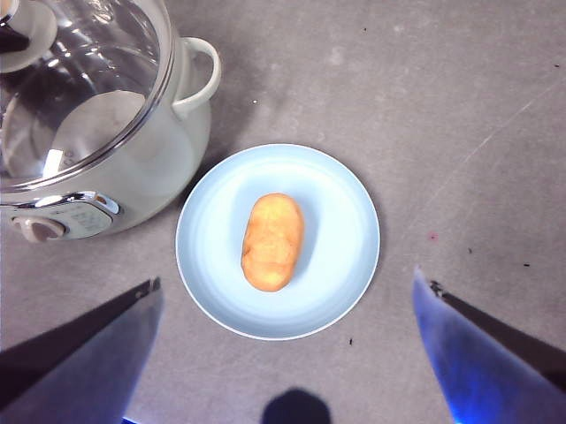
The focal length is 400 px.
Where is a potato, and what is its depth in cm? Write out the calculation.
Pixel: (271, 241)
Endpoints: (261, 290), (284, 194)
Apparent size = sqrt((284 - 261)^2 + (290 - 194)^2) = 99 px
Physical size ≈ 9.0 cm
Depth = focal length * physical size / apparent size = 400 * 9.0 / 99 = 36.4 cm
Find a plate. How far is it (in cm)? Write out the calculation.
Pixel: (340, 213)
Endpoints: (175, 242), (379, 242)
Apparent size = 379 - 175 = 204 px
Physical size ≈ 20.1 cm
Depth = focal length * physical size / apparent size = 400 * 20.1 / 204 = 39.4 cm
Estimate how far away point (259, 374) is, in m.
0.373
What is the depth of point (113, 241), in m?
0.427
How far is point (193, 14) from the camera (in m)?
0.531
